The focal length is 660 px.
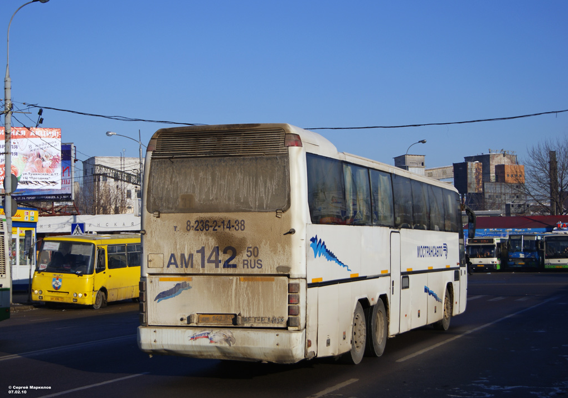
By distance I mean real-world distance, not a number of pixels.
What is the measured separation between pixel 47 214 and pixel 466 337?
118 ft

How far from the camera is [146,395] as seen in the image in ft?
26.2

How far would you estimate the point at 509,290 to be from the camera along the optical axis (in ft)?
94.9

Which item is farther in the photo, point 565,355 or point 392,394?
point 565,355

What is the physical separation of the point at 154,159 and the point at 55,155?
35030 millimetres

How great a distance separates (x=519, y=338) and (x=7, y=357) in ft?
32.0

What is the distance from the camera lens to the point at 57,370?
990cm

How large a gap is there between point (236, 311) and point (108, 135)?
29.2m

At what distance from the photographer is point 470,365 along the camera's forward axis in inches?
398

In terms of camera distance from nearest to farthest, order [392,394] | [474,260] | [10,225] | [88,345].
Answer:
[392,394] → [88,345] → [10,225] → [474,260]

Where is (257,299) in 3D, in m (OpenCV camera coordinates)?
(-0.34, 1.26, 8.25)

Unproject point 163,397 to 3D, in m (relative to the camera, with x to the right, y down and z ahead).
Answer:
(-1.44, 2.38, 7.88)

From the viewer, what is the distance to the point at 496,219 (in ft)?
218

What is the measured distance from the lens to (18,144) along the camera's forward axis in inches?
1632

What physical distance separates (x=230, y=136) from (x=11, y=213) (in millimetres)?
15881

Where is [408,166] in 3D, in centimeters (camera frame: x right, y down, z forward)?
(1239, -320, 6556)

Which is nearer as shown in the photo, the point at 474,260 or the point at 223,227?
the point at 223,227

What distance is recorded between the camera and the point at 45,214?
45.3 meters

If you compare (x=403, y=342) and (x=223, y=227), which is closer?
(x=223, y=227)

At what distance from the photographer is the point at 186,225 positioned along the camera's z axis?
28.4 feet

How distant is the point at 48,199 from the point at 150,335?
3863 cm

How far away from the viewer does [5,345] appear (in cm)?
1321

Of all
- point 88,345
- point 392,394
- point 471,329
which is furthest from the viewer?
point 471,329
